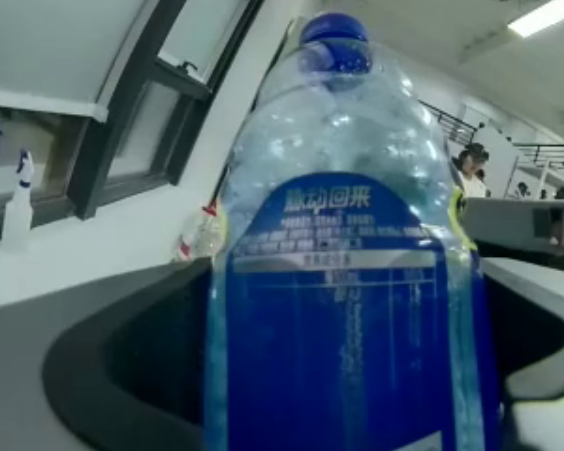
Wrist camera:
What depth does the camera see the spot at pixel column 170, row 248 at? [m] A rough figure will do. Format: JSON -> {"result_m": 1.6}
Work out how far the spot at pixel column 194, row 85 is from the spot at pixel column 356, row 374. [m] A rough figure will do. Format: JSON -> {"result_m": 1.8}
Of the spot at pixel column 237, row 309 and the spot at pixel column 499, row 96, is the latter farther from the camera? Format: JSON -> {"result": true}
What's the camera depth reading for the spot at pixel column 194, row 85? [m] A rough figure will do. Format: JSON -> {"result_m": 1.5}
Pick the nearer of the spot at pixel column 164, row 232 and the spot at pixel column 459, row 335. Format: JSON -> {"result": "spot at pixel column 459, row 335"}
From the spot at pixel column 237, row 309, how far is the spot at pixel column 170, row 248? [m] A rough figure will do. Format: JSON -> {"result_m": 1.6}
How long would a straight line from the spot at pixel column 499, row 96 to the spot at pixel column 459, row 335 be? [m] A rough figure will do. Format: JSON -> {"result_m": 4.2}
